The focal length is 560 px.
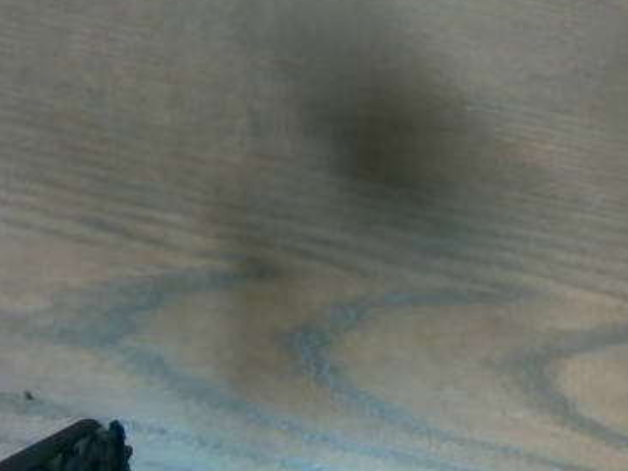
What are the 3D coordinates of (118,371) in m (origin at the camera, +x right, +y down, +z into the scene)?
(-0.083, 0.059, 0.252)

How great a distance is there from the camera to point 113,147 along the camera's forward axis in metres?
0.277

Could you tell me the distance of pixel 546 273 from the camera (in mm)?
269

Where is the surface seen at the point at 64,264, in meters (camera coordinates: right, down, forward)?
(-0.109, 0.013, 0.263)

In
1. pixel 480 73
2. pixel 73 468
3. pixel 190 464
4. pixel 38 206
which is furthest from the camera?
pixel 480 73

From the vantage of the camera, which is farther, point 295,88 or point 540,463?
point 295,88

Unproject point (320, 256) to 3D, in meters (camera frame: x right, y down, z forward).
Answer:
(0.004, 0.010, 0.267)

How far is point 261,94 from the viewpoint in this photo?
0.287 m

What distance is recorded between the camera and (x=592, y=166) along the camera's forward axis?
284mm

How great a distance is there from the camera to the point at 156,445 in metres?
0.245

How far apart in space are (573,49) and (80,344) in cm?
29.3

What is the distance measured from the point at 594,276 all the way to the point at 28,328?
0.870ft

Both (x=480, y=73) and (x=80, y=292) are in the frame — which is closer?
(x=80, y=292)

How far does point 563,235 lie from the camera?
10.79 inches

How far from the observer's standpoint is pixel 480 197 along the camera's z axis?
0.278 metres

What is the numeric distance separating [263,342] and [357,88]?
0.444 feet

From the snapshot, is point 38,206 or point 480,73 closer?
point 38,206

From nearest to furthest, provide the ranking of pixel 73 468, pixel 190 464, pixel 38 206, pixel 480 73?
pixel 73 468
pixel 190 464
pixel 38 206
pixel 480 73

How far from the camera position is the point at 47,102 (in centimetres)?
28.1

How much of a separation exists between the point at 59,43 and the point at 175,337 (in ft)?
0.500

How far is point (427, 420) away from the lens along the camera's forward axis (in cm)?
25.0

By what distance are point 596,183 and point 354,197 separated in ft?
0.426
